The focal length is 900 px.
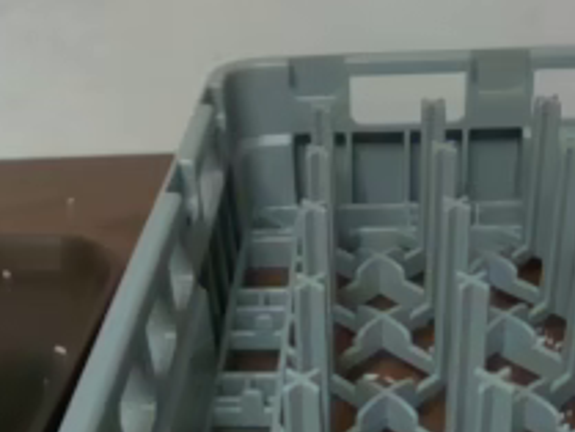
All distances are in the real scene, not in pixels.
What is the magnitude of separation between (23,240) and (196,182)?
0.172 m

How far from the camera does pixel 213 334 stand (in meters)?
0.370

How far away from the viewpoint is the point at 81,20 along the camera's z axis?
1.952 ft

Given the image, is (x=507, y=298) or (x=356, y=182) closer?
(x=507, y=298)

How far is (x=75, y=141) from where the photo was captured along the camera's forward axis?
632 mm

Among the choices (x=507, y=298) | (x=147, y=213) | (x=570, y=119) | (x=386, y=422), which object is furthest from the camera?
(x=147, y=213)

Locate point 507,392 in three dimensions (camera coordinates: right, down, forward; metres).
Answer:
(0.059, 0.047, 0.238)

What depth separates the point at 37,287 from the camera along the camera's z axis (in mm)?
473

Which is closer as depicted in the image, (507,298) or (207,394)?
(207,394)

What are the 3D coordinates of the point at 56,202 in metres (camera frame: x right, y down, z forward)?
(-0.148, -0.008, 0.572)

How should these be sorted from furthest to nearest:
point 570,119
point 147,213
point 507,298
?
point 147,213, point 570,119, point 507,298

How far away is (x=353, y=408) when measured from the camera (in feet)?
1.179

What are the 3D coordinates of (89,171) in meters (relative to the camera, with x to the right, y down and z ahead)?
(-0.135, -0.029, 0.610)

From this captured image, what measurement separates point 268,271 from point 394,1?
0.215 metres

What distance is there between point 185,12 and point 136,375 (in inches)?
14.69

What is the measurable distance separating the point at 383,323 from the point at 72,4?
328 millimetres

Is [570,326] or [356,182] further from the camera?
[356,182]

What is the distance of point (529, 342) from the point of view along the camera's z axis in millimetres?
379

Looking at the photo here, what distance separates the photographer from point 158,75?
1.997ft

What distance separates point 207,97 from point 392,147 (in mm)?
115

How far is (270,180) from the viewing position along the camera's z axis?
498 mm

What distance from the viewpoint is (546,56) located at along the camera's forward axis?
18.41 inches

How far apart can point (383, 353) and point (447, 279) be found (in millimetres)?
43
